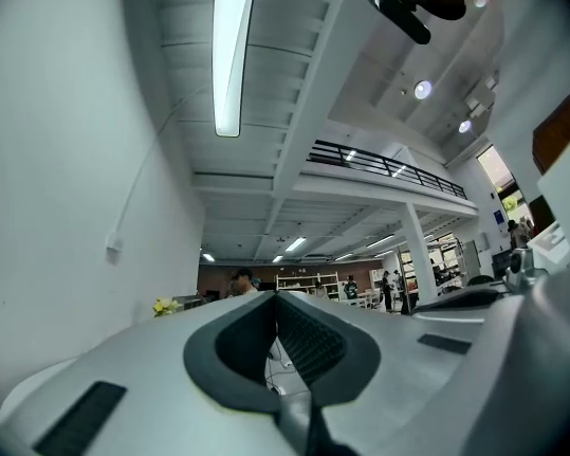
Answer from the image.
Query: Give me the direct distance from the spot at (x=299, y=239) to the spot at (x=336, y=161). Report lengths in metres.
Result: It's about 1.979m.
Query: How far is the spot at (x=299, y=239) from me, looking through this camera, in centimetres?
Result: Roughly 389.0cm from the viewpoint.
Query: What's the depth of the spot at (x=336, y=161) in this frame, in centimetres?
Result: Roughly 285.6cm.
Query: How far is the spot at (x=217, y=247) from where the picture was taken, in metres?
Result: The depth is 4.687m.
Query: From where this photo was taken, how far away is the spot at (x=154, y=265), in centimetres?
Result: Estimated at 107.7cm.
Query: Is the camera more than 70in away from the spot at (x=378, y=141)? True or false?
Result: True
